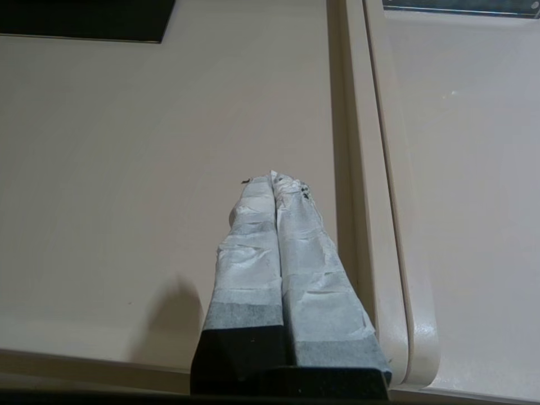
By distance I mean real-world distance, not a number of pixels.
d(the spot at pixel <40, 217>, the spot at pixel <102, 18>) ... 21.9 cm
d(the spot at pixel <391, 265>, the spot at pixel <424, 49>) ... 23.9 cm
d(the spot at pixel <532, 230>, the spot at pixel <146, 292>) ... 24.0 cm
